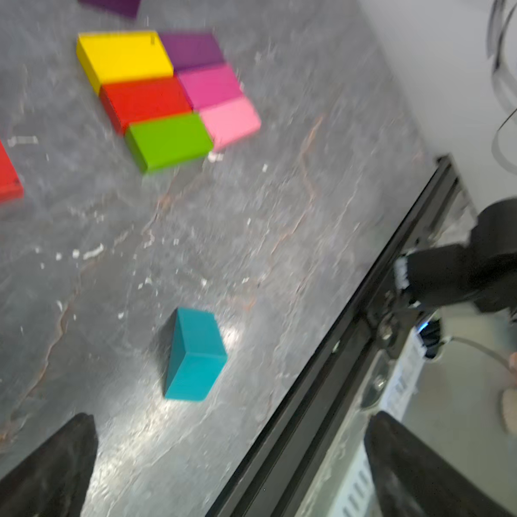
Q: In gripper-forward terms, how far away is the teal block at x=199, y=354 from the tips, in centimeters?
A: Still 7.2 centimeters.
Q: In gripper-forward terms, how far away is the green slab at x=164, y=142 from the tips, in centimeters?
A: Still 16.1 centimeters.
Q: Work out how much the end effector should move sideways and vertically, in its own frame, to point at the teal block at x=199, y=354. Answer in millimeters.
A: It's 18 millimeters left and 40 millimeters down.
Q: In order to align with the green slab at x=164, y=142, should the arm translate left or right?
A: That's left.
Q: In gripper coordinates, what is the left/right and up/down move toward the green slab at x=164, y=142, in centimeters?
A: The gripper should go 4.7 centimeters left and 6.5 centimeters up.
